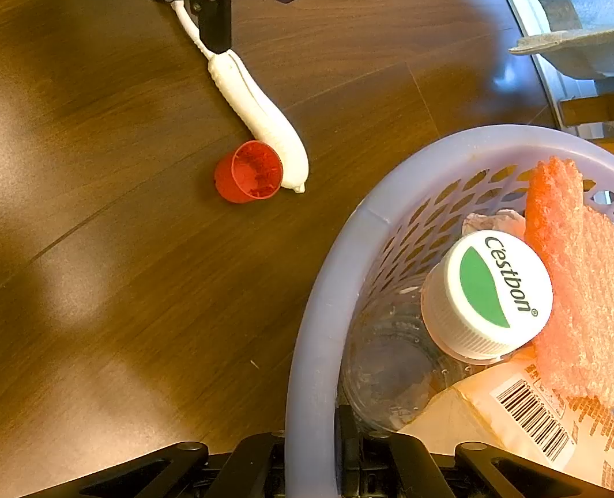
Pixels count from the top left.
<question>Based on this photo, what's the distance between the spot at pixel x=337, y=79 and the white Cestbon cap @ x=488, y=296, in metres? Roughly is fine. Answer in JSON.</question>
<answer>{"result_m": 0.29}</answer>
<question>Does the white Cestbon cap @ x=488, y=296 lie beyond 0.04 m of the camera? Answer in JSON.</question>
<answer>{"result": true}</answer>
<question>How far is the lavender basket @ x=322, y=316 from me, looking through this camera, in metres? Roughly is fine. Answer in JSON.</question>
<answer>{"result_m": 0.10}</answer>
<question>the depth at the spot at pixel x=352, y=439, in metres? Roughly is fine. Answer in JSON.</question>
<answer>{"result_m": 0.09}</answer>
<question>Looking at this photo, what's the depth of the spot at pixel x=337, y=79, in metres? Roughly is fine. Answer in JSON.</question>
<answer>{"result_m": 0.35}</answer>
